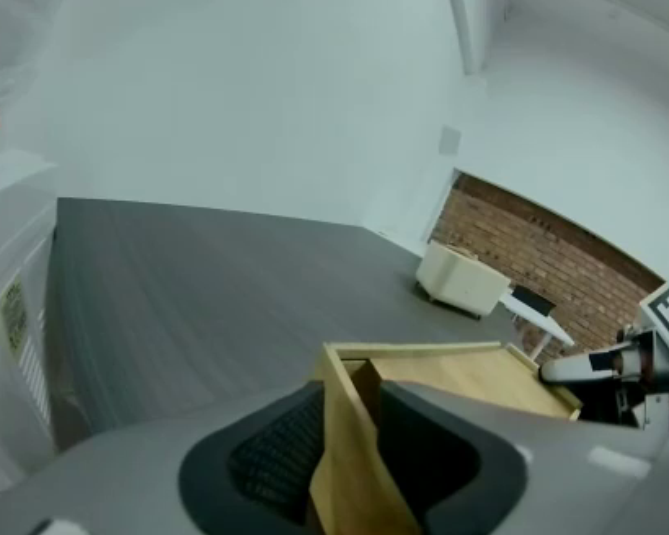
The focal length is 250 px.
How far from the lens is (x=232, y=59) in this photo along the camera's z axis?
41.6cm

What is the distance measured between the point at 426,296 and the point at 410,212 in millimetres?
1374

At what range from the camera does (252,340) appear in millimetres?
238

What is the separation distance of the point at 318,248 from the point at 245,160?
0.30 metres

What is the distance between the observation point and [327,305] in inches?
14.22

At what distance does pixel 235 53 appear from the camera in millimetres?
412

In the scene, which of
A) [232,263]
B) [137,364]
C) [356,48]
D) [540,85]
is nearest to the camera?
[137,364]

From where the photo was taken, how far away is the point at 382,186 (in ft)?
4.12

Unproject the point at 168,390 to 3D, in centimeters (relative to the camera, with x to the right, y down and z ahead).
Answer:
(-12.1, 8.9, 15.1)

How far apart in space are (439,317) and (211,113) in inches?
26.05

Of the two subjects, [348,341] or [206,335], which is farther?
[348,341]

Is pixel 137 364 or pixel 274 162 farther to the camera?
pixel 274 162

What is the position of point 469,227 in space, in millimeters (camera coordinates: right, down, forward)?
(1082, -326, 1812)

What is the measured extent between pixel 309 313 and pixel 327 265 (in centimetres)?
21.5

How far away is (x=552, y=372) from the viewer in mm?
182

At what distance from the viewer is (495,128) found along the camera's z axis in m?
1.50

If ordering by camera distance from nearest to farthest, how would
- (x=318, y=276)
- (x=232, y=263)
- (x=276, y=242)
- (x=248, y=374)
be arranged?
1. (x=248, y=374)
2. (x=232, y=263)
3. (x=318, y=276)
4. (x=276, y=242)

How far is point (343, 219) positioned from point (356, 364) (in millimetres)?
1007

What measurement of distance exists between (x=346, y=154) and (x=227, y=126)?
499 mm

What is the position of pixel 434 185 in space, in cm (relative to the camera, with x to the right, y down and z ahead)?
(75.8, -63.1, 173.5)

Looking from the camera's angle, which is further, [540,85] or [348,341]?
[540,85]

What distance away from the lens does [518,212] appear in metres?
1.60

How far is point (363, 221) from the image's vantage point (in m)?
1.28
